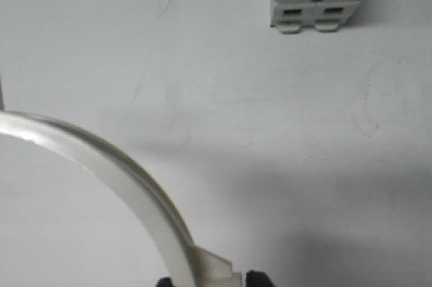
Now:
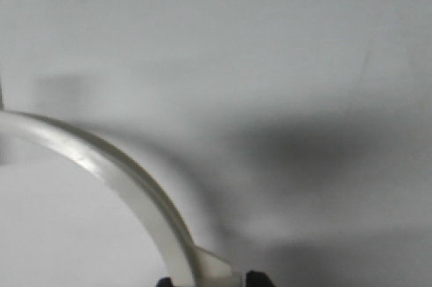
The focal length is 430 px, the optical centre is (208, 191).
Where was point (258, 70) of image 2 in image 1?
[66, 86]
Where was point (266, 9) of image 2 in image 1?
[78, 45]
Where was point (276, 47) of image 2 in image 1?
[81, 72]
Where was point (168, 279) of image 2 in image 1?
on the gripper
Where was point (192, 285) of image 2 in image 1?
moved
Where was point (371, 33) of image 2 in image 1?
[146, 72]
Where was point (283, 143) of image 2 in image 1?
hidden
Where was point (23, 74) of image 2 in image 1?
out of view
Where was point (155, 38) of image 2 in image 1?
out of view
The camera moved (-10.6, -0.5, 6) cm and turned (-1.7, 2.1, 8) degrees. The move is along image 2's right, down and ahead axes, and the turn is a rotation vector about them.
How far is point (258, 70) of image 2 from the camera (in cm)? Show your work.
In image 1: (66, 86)
Lens distortion: small
With the camera's turn undone = (66, 86) rotated by (1.7, -2.1, -8) degrees = (33, 93)
Disparity in x = 33 - 258 = -225 px
Pixels from centre = 33 - 208 = -175 px
Depth = (focal length × move right - pixels from centre × move ahead) / disparity = (430 × (-10.6) - (-175) × 6) / (-225) = (-4558 - (-1050)) / (-225) = -3508 / (-225) = 15.6 cm
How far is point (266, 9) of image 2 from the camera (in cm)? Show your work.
In image 1: (78, 45)
Lens distortion: small
With the camera's turn undone = (78, 45) rotated by (1.7, -2.1, -8) degrees = (39, 50)
Disparity in x = 39 - 266 = -227 px
Pixels from centre = 39 - 208 = -169 px
Depth = (focal length × move right - pixels from centre × move ahead) / disparity = (430 × (-10.6) - (-169) × 6) / (-227) = (-4558 - (-1014)) / (-227) = -3544 / (-227) = 15.6 cm
